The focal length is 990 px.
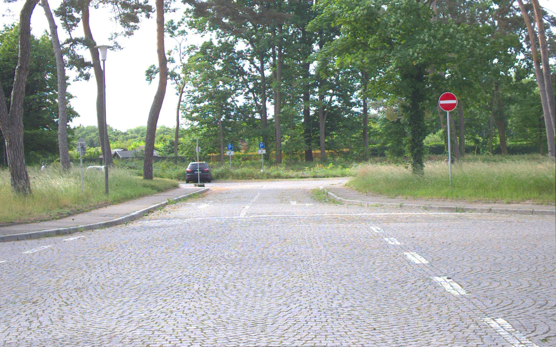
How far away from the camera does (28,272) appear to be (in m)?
13.5

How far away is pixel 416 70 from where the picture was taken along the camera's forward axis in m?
35.1

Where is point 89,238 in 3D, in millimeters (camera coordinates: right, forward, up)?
(-3636, 19372, -1334)

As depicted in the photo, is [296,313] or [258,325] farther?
[296,313]

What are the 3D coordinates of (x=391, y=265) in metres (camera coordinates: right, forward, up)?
(1.54, 13.25, -1.27)

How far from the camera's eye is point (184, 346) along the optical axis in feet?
26.0

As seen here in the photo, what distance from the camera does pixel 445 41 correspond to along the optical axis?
32.6 metres

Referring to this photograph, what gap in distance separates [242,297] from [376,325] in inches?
87.7

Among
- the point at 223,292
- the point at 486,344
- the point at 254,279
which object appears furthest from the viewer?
the point at 254,279

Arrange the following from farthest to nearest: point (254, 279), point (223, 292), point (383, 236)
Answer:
point (383, 236), point (254, 279), point (223, 292)

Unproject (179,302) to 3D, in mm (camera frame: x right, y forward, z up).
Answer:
(-1014, 10386, -1378)

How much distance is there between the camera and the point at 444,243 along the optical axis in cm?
1653

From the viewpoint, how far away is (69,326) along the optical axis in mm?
9036

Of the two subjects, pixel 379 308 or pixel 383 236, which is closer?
pixel 379 308

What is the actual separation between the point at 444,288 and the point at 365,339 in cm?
309

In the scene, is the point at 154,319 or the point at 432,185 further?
the point at 432,185

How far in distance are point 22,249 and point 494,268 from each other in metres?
8.50

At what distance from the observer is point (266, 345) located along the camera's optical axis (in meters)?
7.93

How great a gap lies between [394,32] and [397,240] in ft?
53.6

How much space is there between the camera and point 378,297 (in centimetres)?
1032

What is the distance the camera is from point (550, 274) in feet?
39.6

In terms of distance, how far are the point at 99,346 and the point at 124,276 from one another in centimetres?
485

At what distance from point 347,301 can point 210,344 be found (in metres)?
2.61
